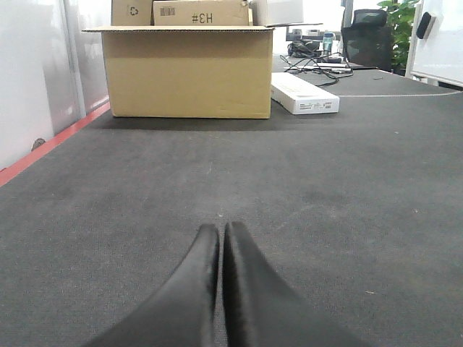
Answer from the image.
lateral correction for the conveyor	right
the conveyor camera depth	53.0 cm
